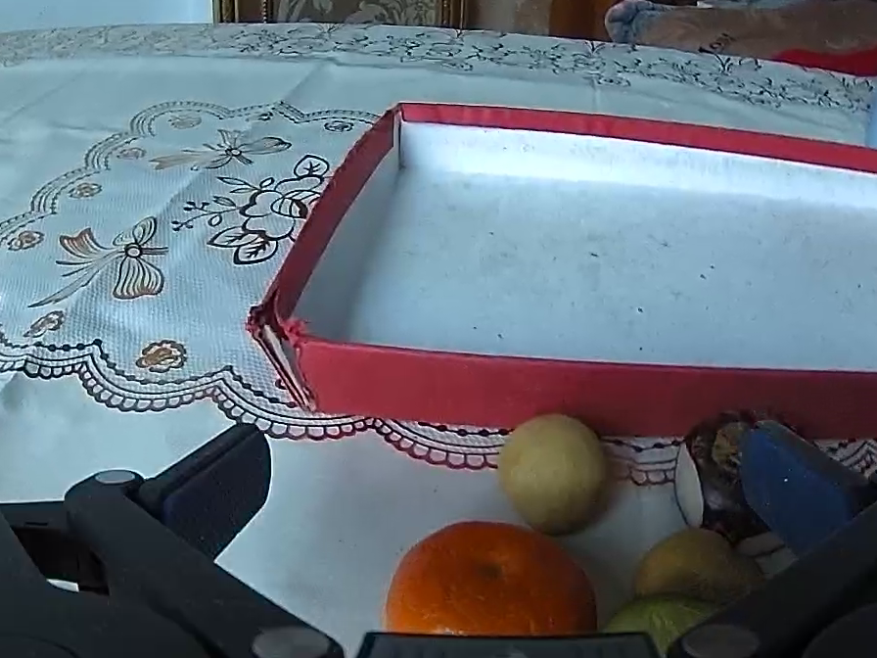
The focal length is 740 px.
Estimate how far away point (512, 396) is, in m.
0.200
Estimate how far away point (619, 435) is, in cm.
20.9
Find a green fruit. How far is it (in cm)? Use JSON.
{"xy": [642, 612], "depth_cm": 13.3}
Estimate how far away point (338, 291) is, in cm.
25.7
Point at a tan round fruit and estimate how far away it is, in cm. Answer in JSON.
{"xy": [550, 461], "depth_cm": 17.8}
